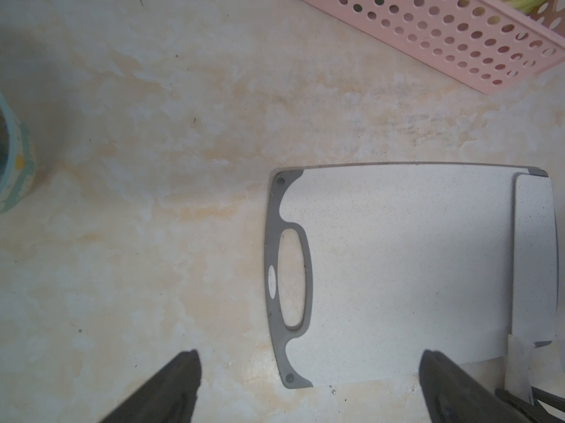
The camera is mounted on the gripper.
3.7 inches of clearance, enough for the cutting board?
Answer: Nope
What's the range from the camera to the cutting board in inches? Round it.
Answer: About 10 inches
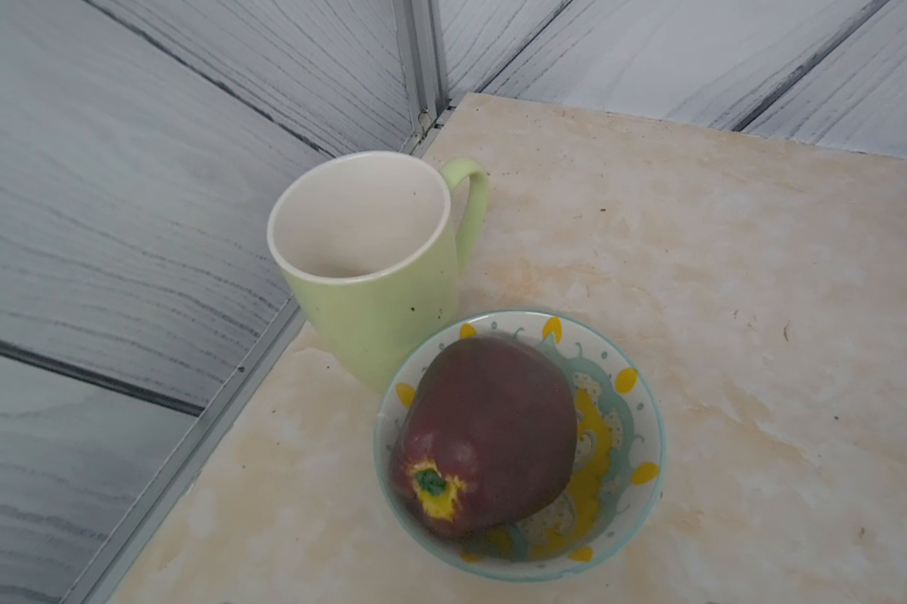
1.6 inches of clearance, enough for the dark red fruit?
Answer: Nope
What's the range from the camera to the patterned bowl in inches? Round it.
Answer: About 8 inches
